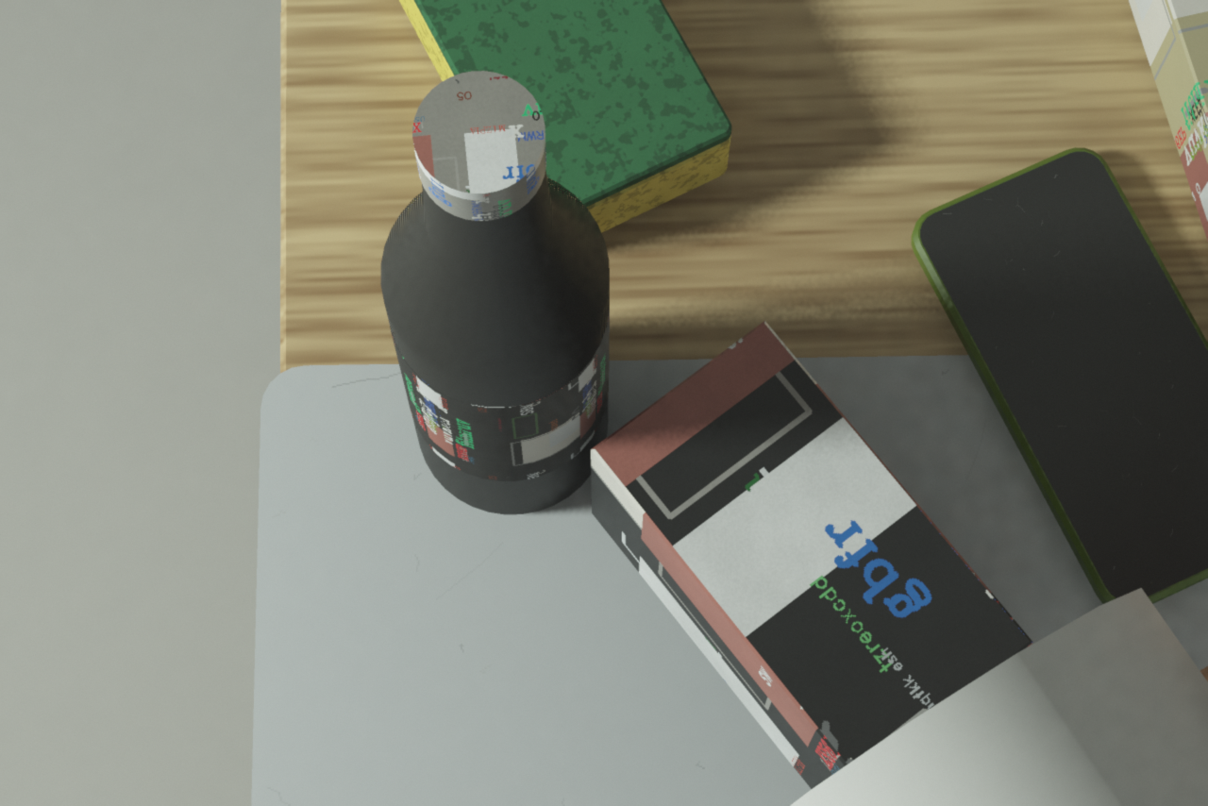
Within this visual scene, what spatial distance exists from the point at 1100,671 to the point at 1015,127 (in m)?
0.459

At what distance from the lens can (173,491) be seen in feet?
5.526

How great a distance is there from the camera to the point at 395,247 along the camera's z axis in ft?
2.115

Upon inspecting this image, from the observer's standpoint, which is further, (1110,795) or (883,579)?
(883,579)

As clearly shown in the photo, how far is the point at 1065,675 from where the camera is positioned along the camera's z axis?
380 millimetres

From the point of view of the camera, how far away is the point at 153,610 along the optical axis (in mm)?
1661

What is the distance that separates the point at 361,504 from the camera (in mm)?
782

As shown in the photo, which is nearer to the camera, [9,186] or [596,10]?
[596,10]

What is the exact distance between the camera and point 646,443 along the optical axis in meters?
0.711

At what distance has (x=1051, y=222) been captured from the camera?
801 millimetres

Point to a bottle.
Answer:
(497,303)

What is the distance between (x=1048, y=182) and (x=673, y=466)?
179 mm

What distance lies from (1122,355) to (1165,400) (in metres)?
0.019

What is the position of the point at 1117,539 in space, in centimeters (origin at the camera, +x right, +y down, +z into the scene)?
(15.7, 4.2, 77.1)

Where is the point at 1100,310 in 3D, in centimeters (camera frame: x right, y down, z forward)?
(15.6, -2.9, 79.2)

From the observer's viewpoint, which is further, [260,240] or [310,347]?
[260,240]

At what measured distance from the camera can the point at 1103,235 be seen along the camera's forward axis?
2.624 ft

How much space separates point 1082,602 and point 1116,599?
385 mm
